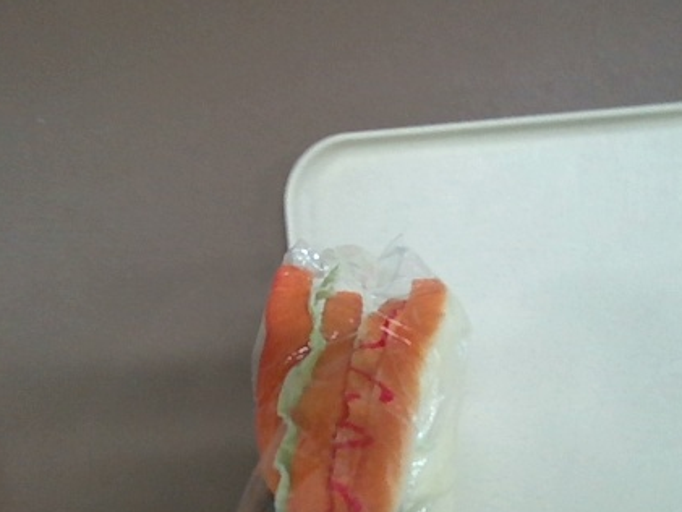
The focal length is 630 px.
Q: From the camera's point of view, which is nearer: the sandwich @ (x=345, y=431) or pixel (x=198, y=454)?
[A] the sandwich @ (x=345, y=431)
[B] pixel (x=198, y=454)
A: A
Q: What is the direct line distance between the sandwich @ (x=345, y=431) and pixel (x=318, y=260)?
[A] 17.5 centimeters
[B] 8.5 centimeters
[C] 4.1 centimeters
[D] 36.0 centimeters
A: B
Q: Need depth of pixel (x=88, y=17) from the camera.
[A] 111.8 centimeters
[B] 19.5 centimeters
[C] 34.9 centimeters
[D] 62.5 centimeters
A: C
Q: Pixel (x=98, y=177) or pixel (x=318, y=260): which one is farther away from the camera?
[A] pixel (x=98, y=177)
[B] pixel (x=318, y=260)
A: A
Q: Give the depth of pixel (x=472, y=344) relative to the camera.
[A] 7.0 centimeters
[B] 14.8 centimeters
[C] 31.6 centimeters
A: C
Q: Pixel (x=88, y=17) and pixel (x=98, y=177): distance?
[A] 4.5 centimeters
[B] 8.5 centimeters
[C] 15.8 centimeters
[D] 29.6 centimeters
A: B
